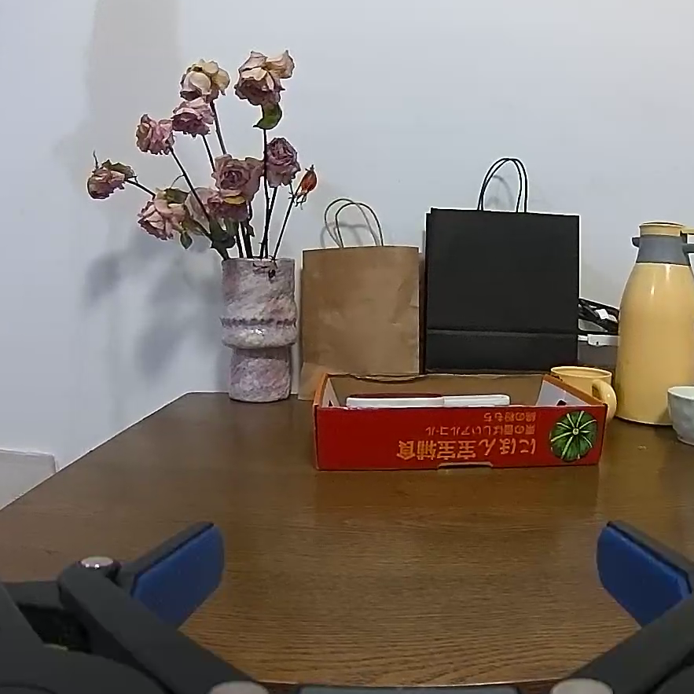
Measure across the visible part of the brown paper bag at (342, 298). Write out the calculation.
True size ≈ 20.6 cm
Edge pixels: (301, 298), (419, 300)
Size in pixels = √((419 - 301)² + (300 - 298)²) = 118 px
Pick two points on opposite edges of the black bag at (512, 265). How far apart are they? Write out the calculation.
True size ≈ 25.2 cm
Edge pixels: (425, 263), (579, 267)
Size in pixels = √((579 - 425)² + (267 - 263)²) = 154 px
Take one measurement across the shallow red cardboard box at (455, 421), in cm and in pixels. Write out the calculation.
True size ≈ 32.3 cm
Edge pixels: (313, 422), (605, 421)
Size in pixels = √((605 - 313)² + (422 - 421)²) = 292 px
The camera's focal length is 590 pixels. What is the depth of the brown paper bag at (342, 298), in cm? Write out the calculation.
Distance from the camera = focal length · true size / size in pixels = 590 · 20.6 / 118 = 103.0 cm
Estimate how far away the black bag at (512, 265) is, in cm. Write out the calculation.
Distance from the camera = focal length · true size / size in pixels = 590 · 25.2 / 154 = 96.5 cm
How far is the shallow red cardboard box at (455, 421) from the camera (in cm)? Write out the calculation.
Distance from the camera = focal length · true size / size in pixels = 590 · 32.3 / 292 = 65.3 cm
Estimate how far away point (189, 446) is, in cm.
69.3
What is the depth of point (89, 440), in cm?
107.2
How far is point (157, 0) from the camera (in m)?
0.923
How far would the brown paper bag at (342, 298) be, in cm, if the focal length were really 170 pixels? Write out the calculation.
Distance from the camera = focal length · true size / size in pixels = 170 · 20.6 / 118 = 29.7 cm
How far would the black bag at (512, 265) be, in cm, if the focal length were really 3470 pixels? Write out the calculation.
Distance from the camera = focal length · true size / size in pixels = 3470 · 25.2 / 154 = 567.8 cm
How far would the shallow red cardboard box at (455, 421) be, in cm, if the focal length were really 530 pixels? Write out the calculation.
Distance from the camera = focal length · true size / size in pixels = 530 · 32.3 / 292 = 58.6 cm
